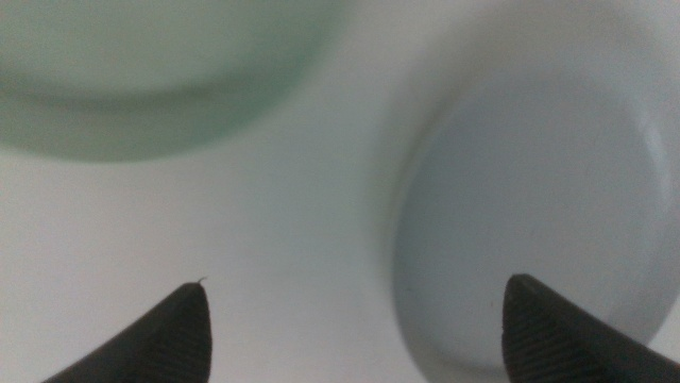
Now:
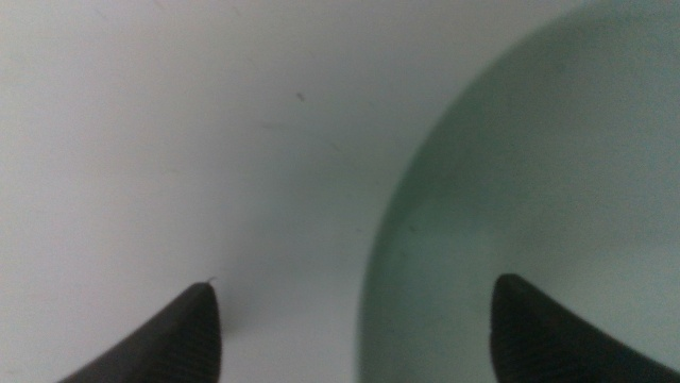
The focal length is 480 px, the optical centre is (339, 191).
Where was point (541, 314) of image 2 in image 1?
on the gripper
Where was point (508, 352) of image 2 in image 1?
on the gripper
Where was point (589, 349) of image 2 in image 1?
on the gripper
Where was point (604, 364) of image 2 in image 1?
on the gripper
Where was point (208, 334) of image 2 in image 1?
on the gripper
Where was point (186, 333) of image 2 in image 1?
on the gripper
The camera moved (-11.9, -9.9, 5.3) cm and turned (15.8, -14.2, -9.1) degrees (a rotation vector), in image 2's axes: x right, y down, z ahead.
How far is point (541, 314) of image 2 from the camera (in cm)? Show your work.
Match in image 1: it moves with the camera, so can't triangulate
Depth by eye ≈ 9.5 cm
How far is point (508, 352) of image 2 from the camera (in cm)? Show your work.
Match in image 1: it moves with the camera, so can't triangulate
Depth by eye ≈ 10.9 cm
